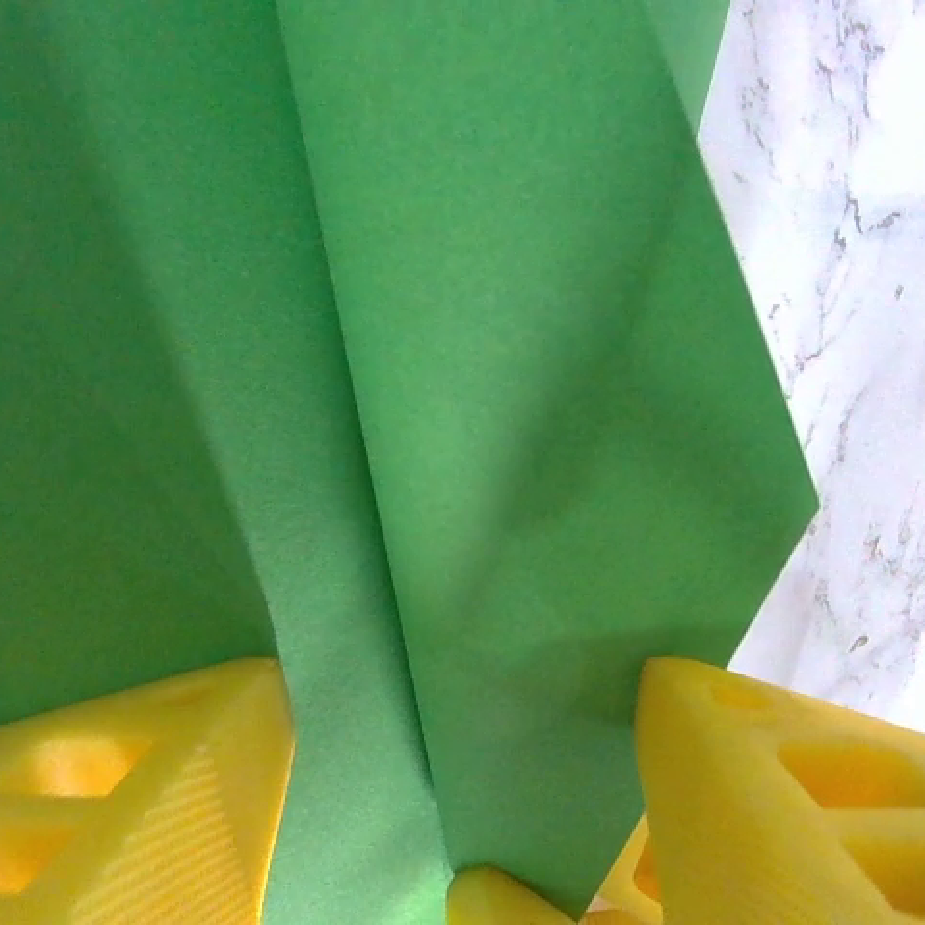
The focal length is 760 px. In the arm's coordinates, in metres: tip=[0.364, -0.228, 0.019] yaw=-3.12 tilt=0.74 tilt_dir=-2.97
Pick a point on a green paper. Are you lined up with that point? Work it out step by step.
Green paper: pixel (596, 502)
Where the gripper would land if lowered straight down: (437, 678)
Gap right in the picture ≈ 0.012 m
Gap up in the picture ≈ 0.027 m
Picture right, in the arm's axes = (cos(yaw), sin(yaw)) = (cos(-3.12), sin(-3.12)) = (-1.000, -0.022)
Picture up, in the arm's axes = (-sin(yaw), cos(yaw)) = (0.022, -1.000)
Move = gap right × picture right + gap up × picture up = 0.012 × (-1.000, -0.022) + 0.027 × (0.022, -1.000) = (-0.011, -0.027) m
New position = tip + move = (0.364, -0.228) + (-0.011, -0.027) = (0.353, -0.255) m
Length of the move = √((-0.011)² + (-0.027)²) = 0.029 m
Lined up (within 0.02 m)? 0.029 ≥ 0.02, so no
